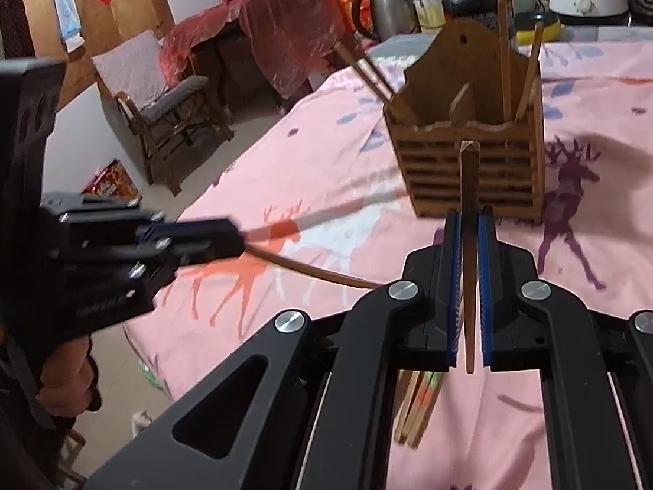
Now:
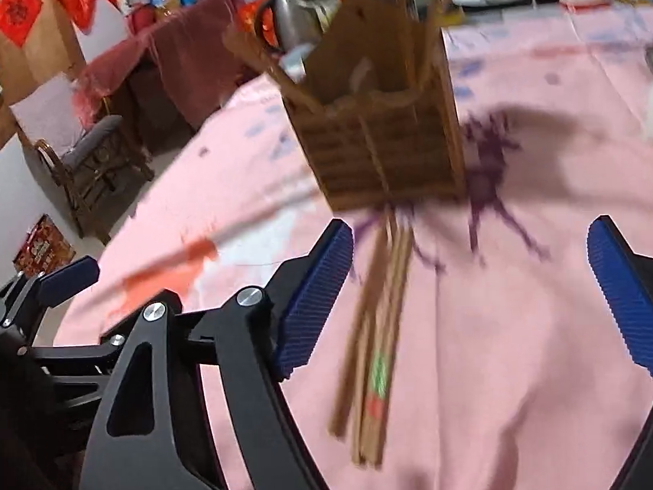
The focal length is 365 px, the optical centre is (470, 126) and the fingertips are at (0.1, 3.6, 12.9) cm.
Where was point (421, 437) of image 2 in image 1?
[457, 428]
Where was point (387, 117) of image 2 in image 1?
[480, 143]
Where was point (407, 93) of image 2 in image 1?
[502, 124]
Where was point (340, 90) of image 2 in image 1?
[439, 112]
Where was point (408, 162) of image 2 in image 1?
[493, 184]
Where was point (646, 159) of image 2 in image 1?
out of view
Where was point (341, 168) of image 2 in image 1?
[430, 179]
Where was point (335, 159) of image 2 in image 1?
[426, 170]
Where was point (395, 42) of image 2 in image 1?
[495, 72]
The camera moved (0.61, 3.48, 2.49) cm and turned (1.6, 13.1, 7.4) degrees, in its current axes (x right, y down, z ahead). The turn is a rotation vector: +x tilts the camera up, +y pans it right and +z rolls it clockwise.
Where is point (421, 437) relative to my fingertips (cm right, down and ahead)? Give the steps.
Same point in image 1: (457, 428)
Lens distortion: too large to triangulate
Estimated depth ≈ 16.2 cm
Right of the camera ≈ -3.0 cm
Down from the camera ≈ 19.2 cm
Offset = (right, down, depth) − fingertips = (-3.0, 19.2, 16.2) − (0.1, 3.6, 12.9) = (-3.1, 15.6, 3.3) cm
Would closing now pinch that exact spot? no
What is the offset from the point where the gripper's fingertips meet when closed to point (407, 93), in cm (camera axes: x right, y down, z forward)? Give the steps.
Same point in image 1: (502, 124)
Lens distortion: small
Corrected for the turn = (502, 124) rotated by (-1.6, -13.1, -7.4) degrees = (418, 136)
Shift in y = 136 − 93 = 43 px
Pixels from centre = 136 − 126 = 10 px
Depth = (focal length × move down − pixels from centre × move ahead) / shift = (365 × 3.48 − 10 × 2.49) / 43 = (1270.2 − 24.9) / 43 = 1245.3 / 43 = 29.0 cm
Right of the camera = (x − centre x) × depth / focal length = (407 − 470) × 29.0 / 365 = -5.0 cm
Down from the camera = (y − centre y) × depth / focal length = (93 − 126) × 29.0 / 365 = -2.6 cm
Offset = (right, down, depth) − fingertips = (-5.0, -2.6, 29.0) − (0.1, 3.6, 12.9) = (-5.1, -6.2, 16.1) cm
Would closing now pinch that exact spot? no
